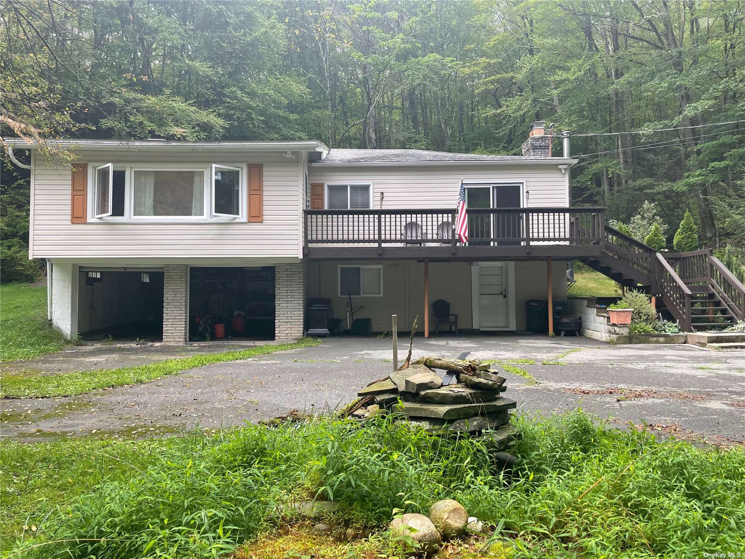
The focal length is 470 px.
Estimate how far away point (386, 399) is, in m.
3.84
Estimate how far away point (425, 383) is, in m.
3.55
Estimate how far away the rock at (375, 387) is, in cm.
399.4
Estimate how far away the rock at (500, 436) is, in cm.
344.1
